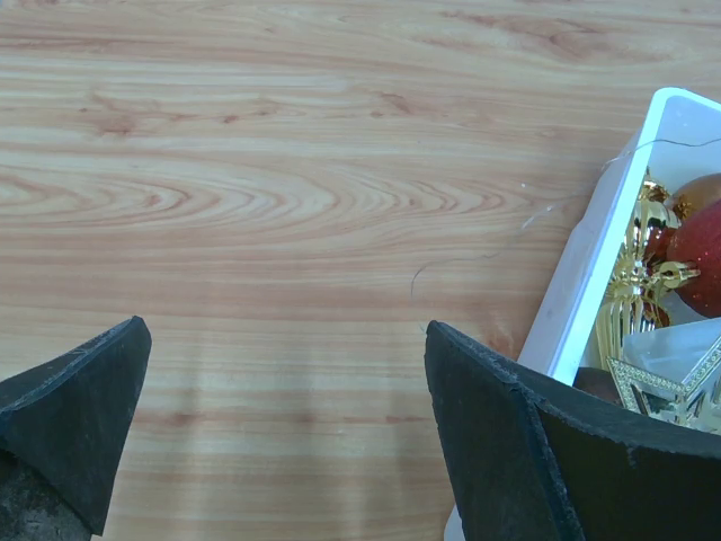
- To line up with the white plastic tray at pixel [687, 118], should the gripper sidestep left or right?
- right
- Which way should the gripper move sideways to line up with the red ball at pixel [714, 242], left or right?
- right
- In image coordinates, must the red ball move up or down to reach the white plastic tray at pixel [687, 118]?
- up
